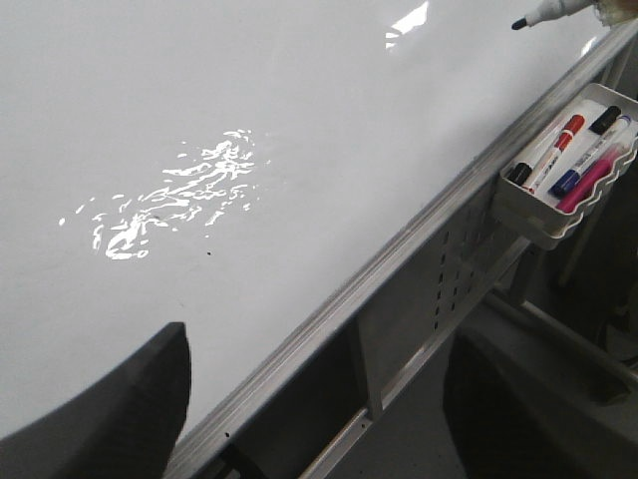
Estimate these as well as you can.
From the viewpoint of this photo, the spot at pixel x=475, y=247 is 23.6 inches away.
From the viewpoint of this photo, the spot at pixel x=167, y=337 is 3.9 inches away.
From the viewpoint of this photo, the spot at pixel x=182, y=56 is 10.3 inches away.
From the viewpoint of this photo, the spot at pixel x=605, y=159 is 20.5 inches away.
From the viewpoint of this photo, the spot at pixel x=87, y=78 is 9.3 inches away.
